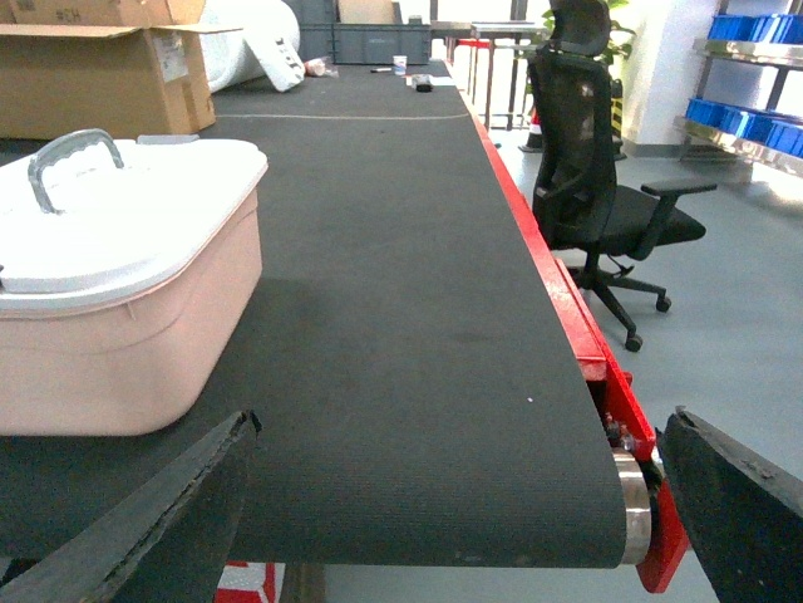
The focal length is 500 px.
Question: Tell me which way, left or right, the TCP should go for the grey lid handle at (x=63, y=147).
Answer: Left

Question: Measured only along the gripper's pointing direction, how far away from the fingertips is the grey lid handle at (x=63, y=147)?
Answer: 325 mm

